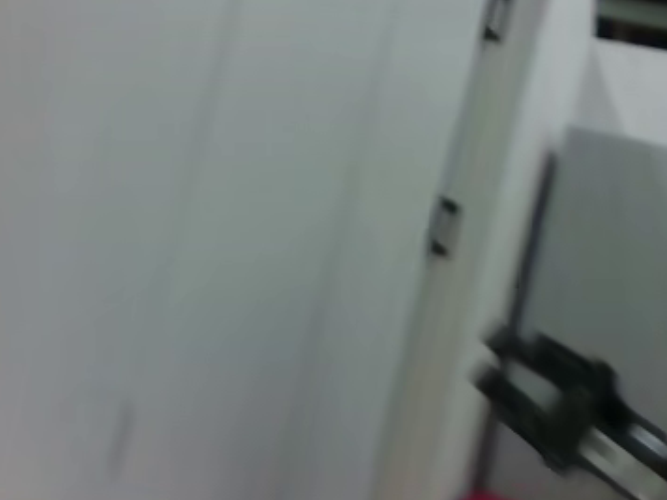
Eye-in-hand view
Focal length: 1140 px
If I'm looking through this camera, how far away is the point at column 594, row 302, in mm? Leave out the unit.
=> 2652
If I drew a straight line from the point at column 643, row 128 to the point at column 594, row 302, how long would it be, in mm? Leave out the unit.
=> 458
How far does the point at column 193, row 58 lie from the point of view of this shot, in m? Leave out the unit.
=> 0.609
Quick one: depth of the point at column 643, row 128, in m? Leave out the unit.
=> 2.786
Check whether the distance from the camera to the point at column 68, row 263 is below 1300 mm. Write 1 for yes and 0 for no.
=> 1
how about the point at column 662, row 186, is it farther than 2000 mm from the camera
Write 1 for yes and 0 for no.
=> 1
